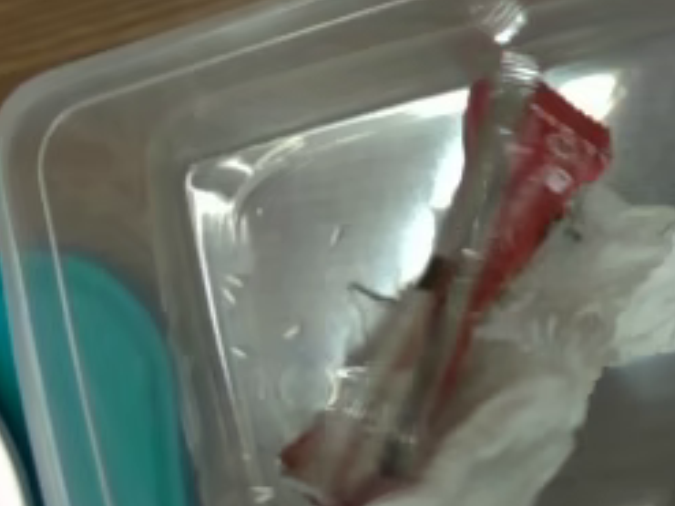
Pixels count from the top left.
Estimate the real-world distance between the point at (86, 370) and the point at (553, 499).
Roughly 14.7 cm.
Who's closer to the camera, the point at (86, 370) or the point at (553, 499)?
The point at (86, 370).
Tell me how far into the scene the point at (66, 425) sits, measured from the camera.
Roughly 20.1 cm.
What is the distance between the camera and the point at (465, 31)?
Roughly 25.9 cm.
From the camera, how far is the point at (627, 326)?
Roughly 25.1 cm.
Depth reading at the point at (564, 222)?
Roughly 25.4 cm.
